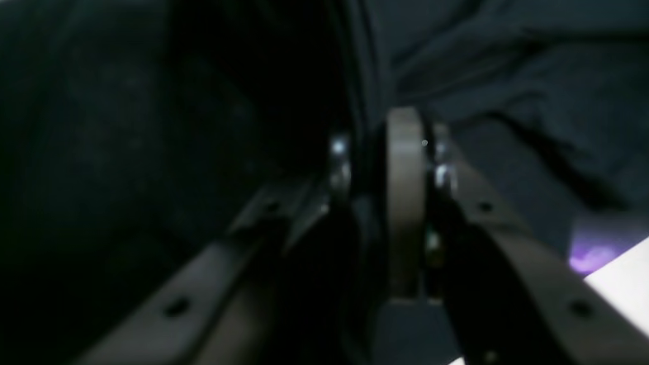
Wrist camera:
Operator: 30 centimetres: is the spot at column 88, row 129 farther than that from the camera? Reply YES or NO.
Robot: NO
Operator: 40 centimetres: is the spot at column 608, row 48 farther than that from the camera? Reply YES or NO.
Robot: NO
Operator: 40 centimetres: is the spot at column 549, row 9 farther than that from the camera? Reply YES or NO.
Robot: NO
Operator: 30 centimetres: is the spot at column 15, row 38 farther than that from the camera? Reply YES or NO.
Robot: NO
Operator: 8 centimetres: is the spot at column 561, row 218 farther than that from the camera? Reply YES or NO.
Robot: YES
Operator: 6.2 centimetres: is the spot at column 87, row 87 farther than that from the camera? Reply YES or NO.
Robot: YES
